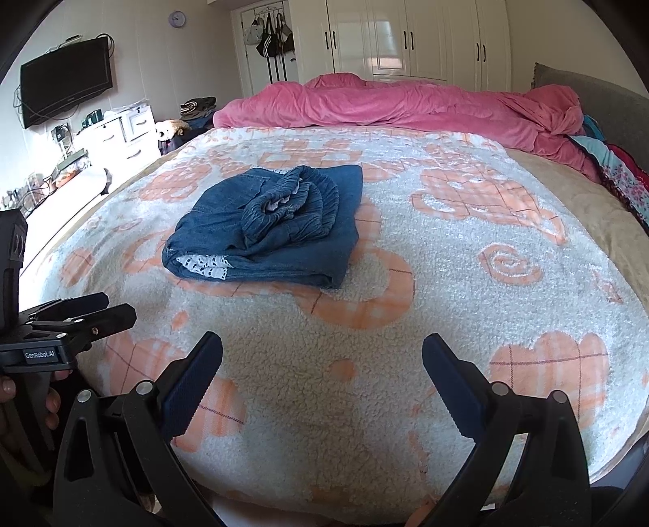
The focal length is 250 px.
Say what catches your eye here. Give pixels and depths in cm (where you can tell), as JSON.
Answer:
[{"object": "pink duvet", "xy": [406, 106], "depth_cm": 65.5}, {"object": "television", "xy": [65, 91]}, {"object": "gathered waistband", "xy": [292, 203], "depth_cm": 23.1}]

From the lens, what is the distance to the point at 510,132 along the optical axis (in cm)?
55.2

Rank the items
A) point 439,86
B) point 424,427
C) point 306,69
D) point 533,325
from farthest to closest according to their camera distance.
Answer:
point 306,69 > point 439,86 > point 533,325 > point 424,427

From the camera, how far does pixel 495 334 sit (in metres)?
0.145

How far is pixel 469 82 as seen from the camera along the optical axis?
1723 mm

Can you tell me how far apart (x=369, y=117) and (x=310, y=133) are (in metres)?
0.230

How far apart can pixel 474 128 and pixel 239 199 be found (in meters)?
0.748

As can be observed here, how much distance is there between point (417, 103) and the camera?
0.646 metres

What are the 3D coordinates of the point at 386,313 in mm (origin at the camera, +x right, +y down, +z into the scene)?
(47, 35, 179)

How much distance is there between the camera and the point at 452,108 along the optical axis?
63.2 cm

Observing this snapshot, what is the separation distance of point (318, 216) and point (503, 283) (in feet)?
0.599

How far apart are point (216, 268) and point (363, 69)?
2.745 metres

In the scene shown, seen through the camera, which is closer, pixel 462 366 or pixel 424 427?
pixel 462 366

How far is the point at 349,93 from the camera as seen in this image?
71.2 centimetres

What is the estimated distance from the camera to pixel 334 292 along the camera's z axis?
200 mm

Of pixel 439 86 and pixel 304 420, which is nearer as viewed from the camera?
pixel 304 420

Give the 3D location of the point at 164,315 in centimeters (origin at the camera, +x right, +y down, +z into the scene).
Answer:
(-14.9, 4.6, 19.7)

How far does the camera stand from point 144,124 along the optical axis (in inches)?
45.24
